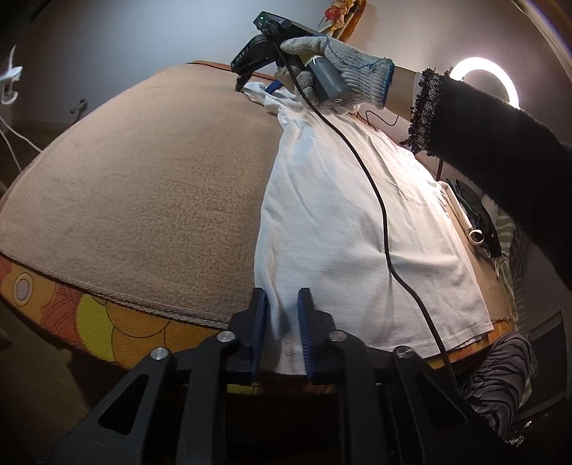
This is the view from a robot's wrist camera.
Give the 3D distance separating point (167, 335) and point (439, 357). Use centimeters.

Straight line: 23.3 cm.

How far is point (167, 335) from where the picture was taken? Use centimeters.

The camera is 9.8 cm from point (167, 335).

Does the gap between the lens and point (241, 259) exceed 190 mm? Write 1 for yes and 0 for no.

0

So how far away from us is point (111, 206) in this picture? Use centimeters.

Around 12.1 cm.

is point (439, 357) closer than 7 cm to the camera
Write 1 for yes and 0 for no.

0

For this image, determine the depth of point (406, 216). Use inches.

It's about 10.6 in away.

